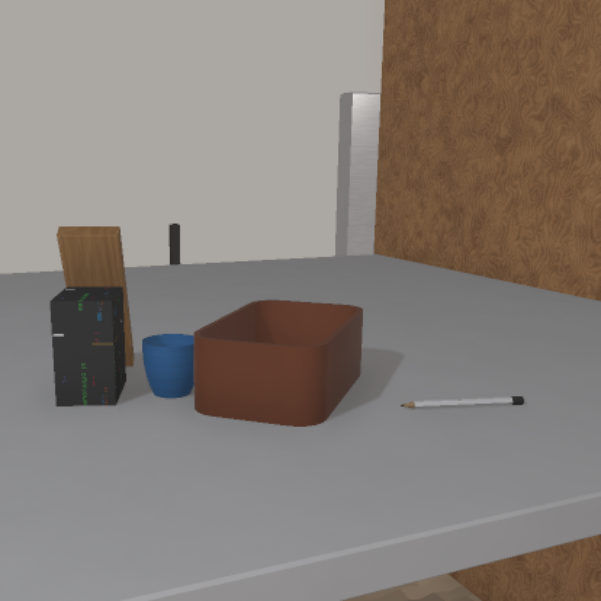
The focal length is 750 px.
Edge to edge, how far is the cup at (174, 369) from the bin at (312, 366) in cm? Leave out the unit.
0.8
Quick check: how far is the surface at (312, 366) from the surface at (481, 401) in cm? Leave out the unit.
15.7
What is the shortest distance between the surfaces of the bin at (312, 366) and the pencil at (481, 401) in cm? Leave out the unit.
5.1
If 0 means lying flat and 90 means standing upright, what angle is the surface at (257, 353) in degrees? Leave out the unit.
90
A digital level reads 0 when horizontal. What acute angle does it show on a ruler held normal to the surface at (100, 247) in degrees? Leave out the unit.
29
